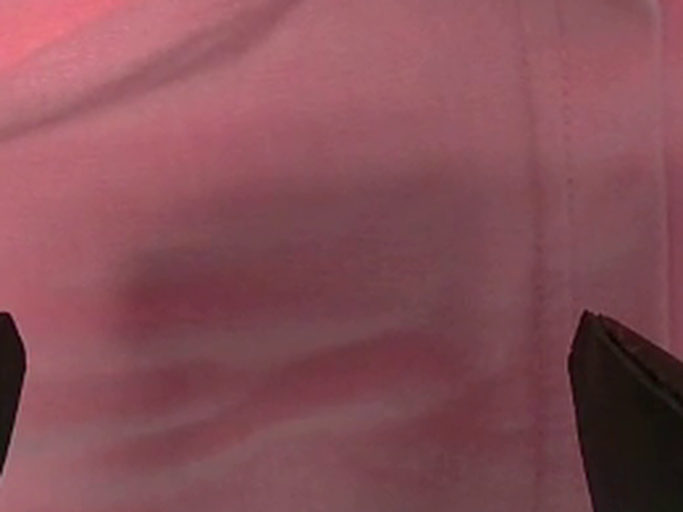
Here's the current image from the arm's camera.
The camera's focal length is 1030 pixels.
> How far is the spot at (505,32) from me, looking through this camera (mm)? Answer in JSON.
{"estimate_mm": 169}
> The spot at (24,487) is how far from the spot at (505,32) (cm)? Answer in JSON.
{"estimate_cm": 13.1}
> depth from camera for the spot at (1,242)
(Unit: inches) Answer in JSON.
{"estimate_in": 7.4}
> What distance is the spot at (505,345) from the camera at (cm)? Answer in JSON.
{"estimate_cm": 19.2}
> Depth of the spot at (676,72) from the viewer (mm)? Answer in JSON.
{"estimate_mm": 171}
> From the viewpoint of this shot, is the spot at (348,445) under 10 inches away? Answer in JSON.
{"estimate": true}
